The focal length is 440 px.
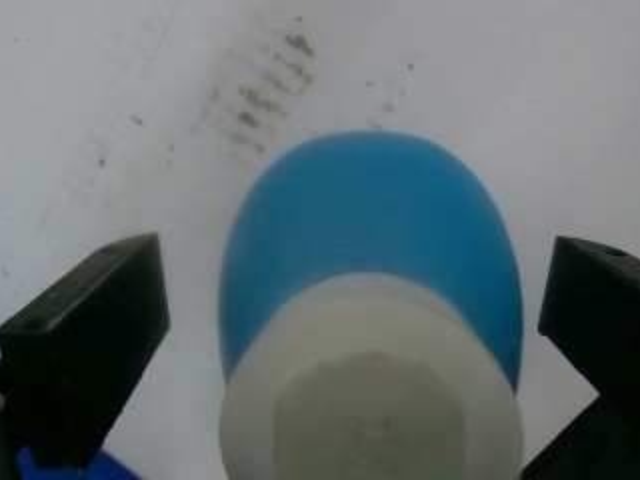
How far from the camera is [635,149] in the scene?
212 millimetres

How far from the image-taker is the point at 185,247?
0.24 m

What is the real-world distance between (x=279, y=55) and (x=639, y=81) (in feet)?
0.57

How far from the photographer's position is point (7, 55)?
230 mm

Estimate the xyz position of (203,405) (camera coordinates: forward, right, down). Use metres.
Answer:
(0.257, -0.070, 0.099)

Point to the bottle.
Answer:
(371, 241)

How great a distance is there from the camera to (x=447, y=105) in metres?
0.22

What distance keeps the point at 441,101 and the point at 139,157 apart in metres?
0.16

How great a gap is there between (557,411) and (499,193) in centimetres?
12.6

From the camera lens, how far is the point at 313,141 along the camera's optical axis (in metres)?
0.22

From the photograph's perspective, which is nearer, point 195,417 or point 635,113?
point 635,113

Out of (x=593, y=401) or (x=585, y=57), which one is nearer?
(x=585, y=57)

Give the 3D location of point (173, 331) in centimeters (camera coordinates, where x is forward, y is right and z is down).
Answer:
(25.0, -8.6, 5.3)

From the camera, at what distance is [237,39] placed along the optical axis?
219 millimetres

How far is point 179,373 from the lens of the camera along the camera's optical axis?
0.26 metres

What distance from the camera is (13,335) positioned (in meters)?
0.06

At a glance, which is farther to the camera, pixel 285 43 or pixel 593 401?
pixel 593 401

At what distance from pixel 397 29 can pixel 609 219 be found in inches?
5.57
